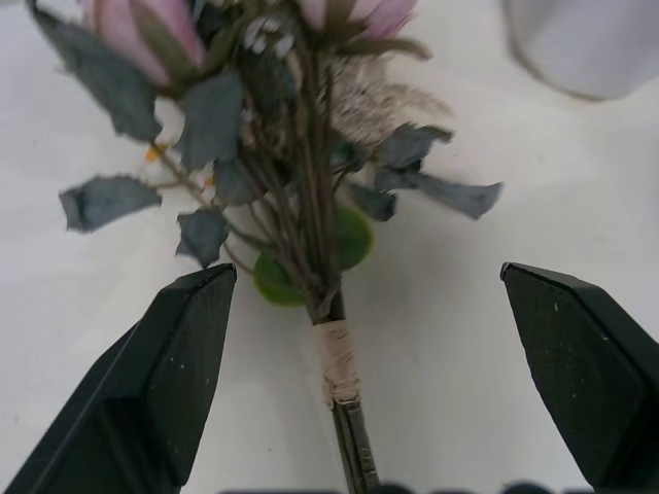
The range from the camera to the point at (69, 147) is 17.5 cm.
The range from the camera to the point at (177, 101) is 12.8 cm.
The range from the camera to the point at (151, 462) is 6.5 cm.
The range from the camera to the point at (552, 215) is 17.7 cm.
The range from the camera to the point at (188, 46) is 11.5 cm.
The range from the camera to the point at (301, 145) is 14.0 cm.
